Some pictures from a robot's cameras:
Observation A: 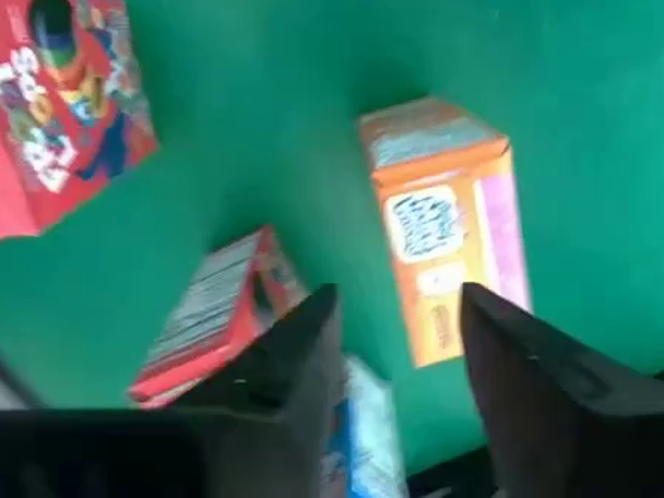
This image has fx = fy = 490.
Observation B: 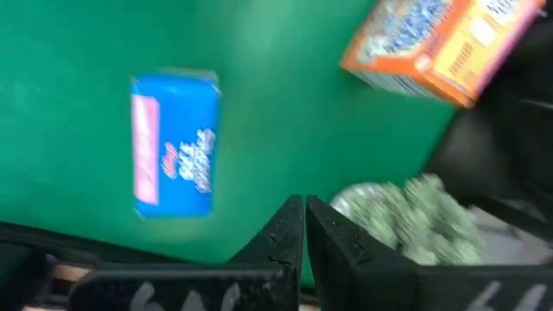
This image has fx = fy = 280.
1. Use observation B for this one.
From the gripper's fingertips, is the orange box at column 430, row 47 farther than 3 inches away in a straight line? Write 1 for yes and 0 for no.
1
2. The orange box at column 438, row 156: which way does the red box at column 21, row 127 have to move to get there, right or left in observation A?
right
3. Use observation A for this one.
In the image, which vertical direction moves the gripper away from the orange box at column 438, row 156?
down
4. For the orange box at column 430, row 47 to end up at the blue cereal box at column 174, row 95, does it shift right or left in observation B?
left
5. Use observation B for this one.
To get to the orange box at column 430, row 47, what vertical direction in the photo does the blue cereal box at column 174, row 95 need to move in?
up
